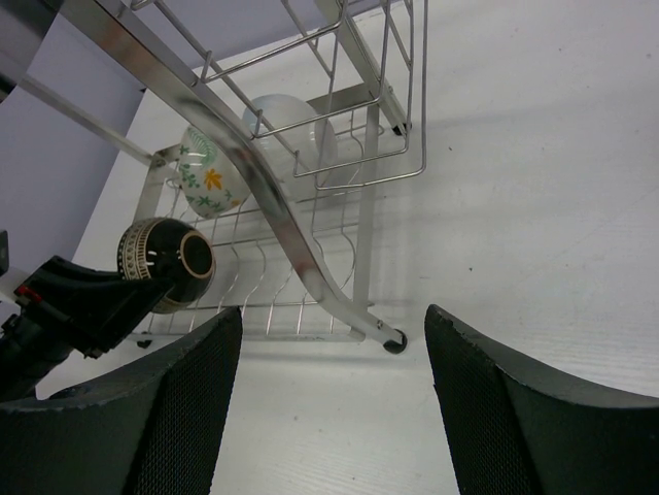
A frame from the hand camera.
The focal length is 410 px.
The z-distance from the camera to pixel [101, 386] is eight centimetres.
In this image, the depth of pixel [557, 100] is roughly forty centimetres.
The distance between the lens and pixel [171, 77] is seventeen centimetres.
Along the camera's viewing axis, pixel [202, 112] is nineteen centimetres out.
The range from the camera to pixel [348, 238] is forty-six centimetres.
